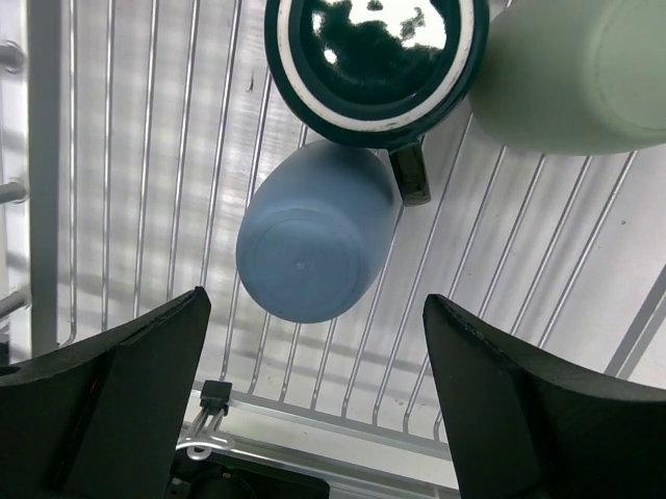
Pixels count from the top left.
Between the spot at pixel (507, 163) and the spot at pixel (432, 348), the object deeper in the scene is the spot at pixel (507, 163).
Seen from the camera, the spot at pixel (223, 366) lies at a depth of 14.1 in.
The real-world distance between the spot at pixel (507, 163) and the spot at pixel (279, 366) is approximately 9.6 in.
The spot at pixel (279, 366) and the spot at pixel (158, 116) differ in depth, and the closer of them is the spot at pixel (158, 116).
Measured from the camera, the spot at pixel (249, 79) is 10.9 in away.
The depth of the spot at pixel (361, 120) is 6.0 in.
Between the spot at pixel (249, 79) and the spot at pixel (158, 116), the distance is 2.8 in.
